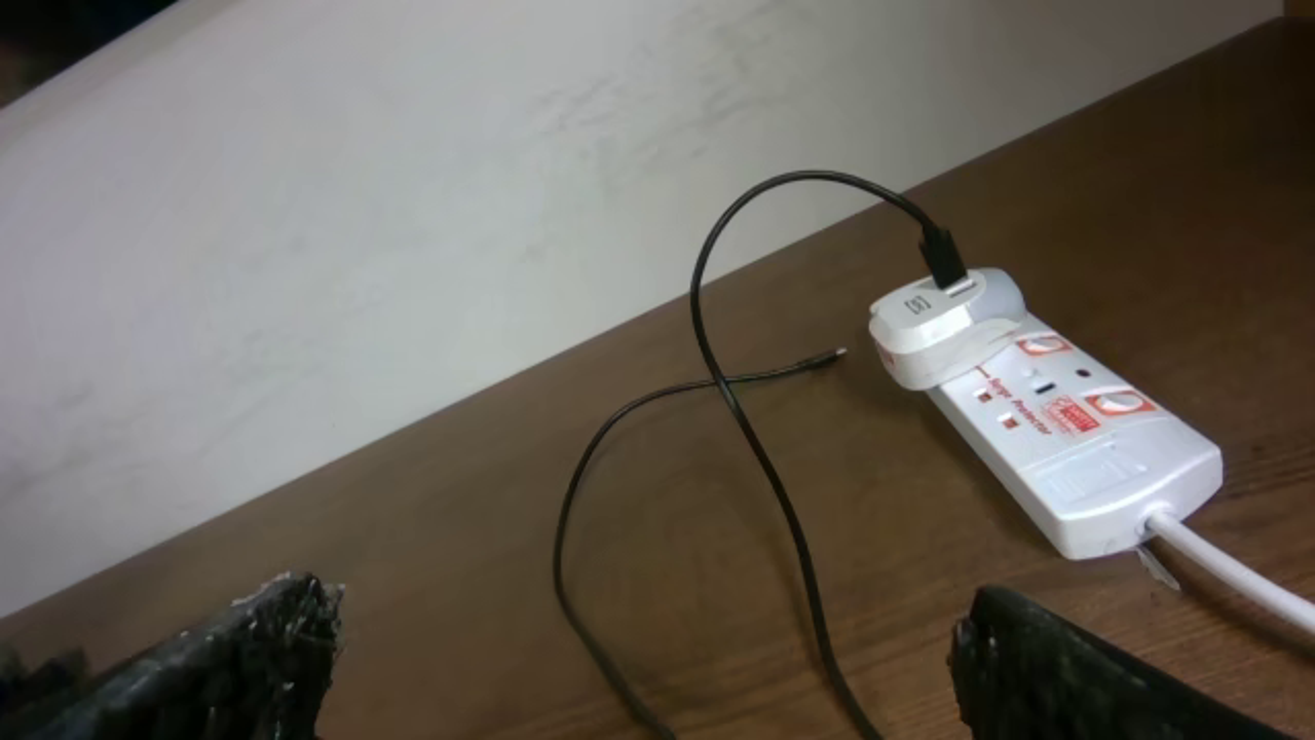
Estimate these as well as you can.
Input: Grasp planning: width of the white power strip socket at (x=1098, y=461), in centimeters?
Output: 6.9 centimeters
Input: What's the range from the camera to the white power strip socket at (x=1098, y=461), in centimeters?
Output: 25.5 centimeters
